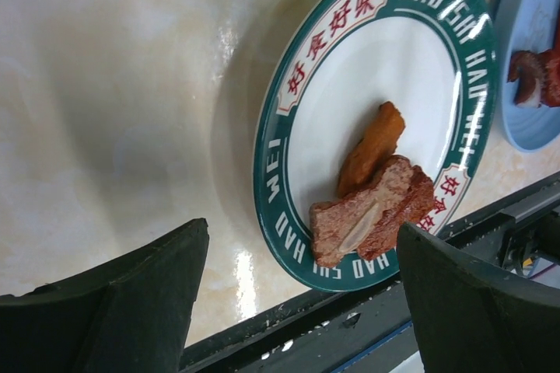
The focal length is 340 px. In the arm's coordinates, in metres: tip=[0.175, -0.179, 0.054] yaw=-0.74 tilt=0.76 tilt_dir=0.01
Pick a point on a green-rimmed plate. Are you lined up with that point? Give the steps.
Green-rimmed plate: at (401, 52)
Going straight down, the gripper lands at: (270, 209)
Error right in the picture ~ 0.103 m
Error up in the picture ~ 0.074 m
Picture right, in the arm's axes = (cos(yaw), sin(yaw)) = (cos(-0.74), sin(-0.74)) = (0.738, -0.674)
Picture up, in the arm's axes = (-sin(yaw), cos(yaw)) = (0.674, 0.738)
Move = error right * picture right + error up * picture up = 0.103 * (0.738, -0.674) + 0.074 * (0.674, 0.738) = (0.126, -0.015) m
New position = tip + move = (0.175, -0.179) + (0.126, -0.015) = (0.301, -0.194) m
Length of the move = sqrt(0.126**2 + (-0.015)**2) = 0.127 m
Lined up (within 0.02 m)? 0.127 >= 0.02, so no
